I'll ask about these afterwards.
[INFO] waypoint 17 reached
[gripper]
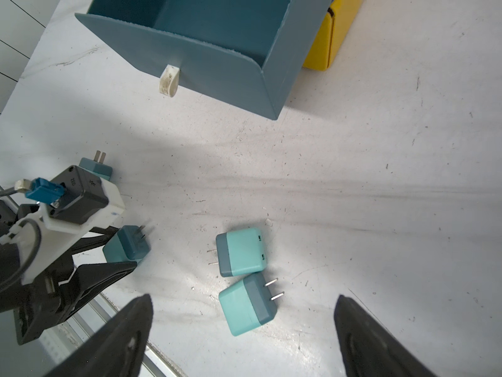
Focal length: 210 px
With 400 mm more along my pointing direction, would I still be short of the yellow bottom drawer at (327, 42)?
no
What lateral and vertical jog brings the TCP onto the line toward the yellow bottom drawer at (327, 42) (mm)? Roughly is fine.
right: 82 mm / up: 116 mm
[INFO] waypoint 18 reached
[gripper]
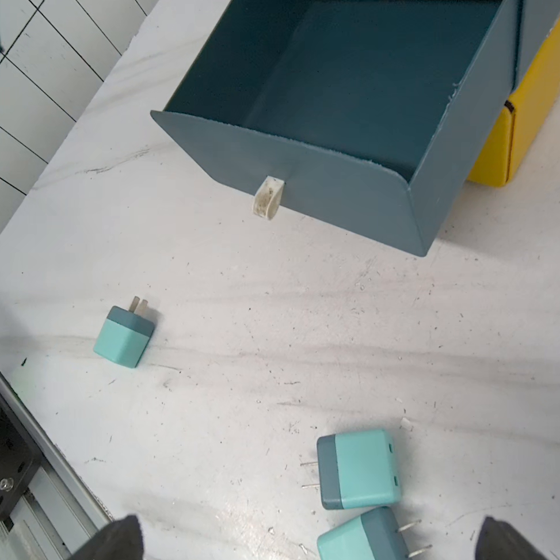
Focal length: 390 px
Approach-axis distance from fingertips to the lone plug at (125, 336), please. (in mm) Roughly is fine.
249 mm
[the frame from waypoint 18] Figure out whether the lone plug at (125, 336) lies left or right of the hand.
left
